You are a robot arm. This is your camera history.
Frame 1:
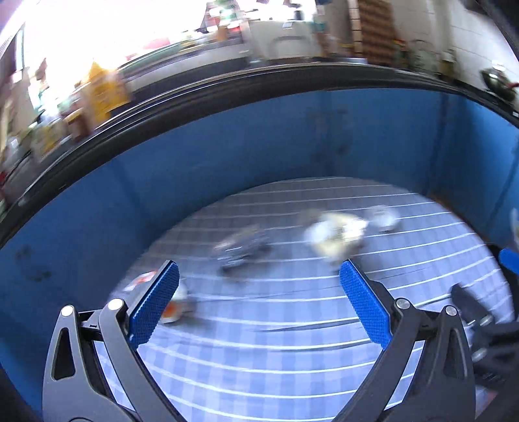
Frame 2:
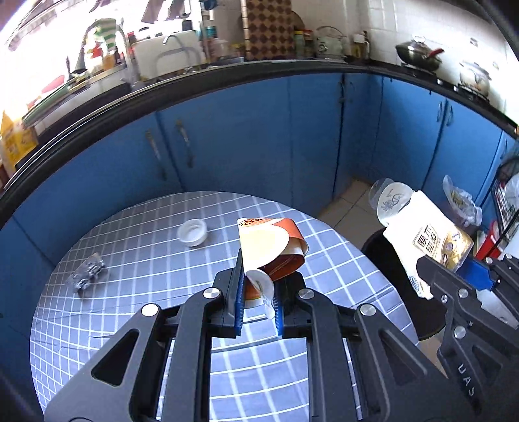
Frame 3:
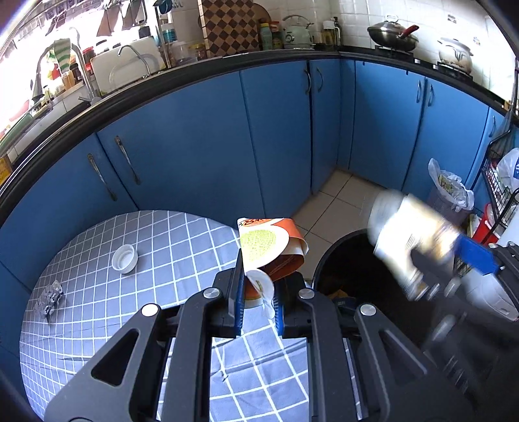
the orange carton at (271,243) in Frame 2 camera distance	0.086 m
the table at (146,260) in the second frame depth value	0.236 m
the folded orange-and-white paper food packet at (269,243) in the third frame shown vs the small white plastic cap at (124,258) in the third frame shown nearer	The folded orange-and-white paper food packet
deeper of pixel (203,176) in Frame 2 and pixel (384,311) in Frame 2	Pixel (203,176) in Frame 2
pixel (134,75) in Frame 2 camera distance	0.498 m
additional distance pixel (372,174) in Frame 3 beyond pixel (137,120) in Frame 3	0.767 m
